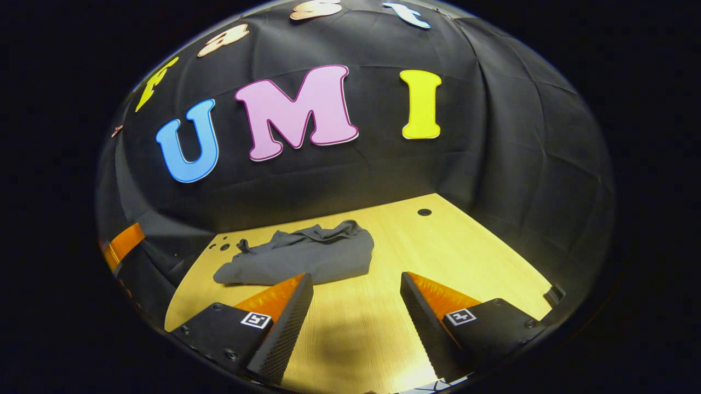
the black cloth wall at pixel (350, 180) camera depth: 64cm
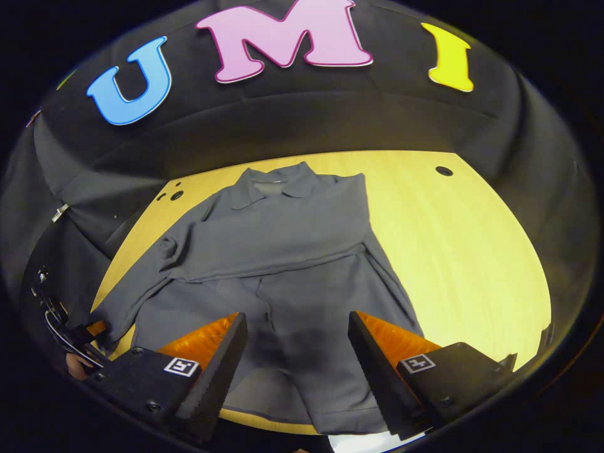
the yellow counter at pixel (454, 251) camera depth: 29cm
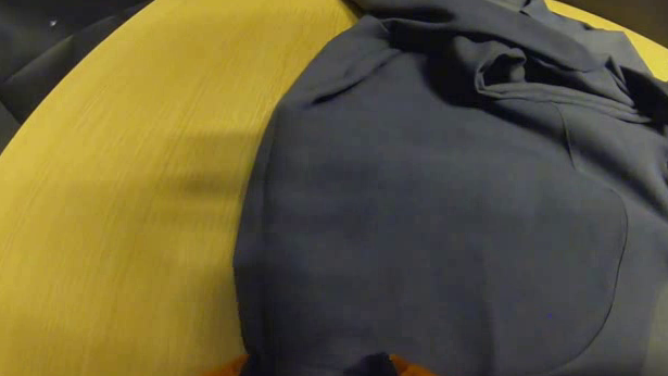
the point at (514, 102) camera depth: 23cm
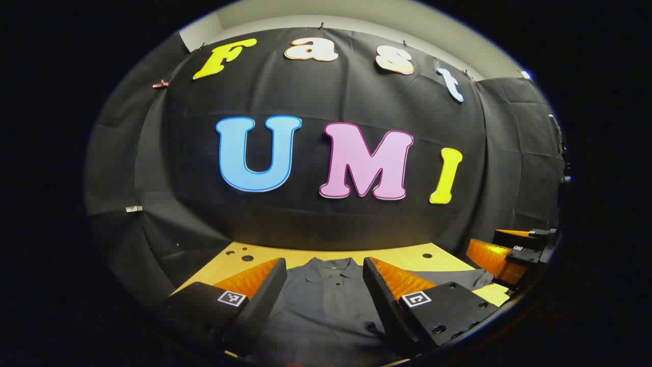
the yellow table at pixel (398, 257) camera depth: 63cm
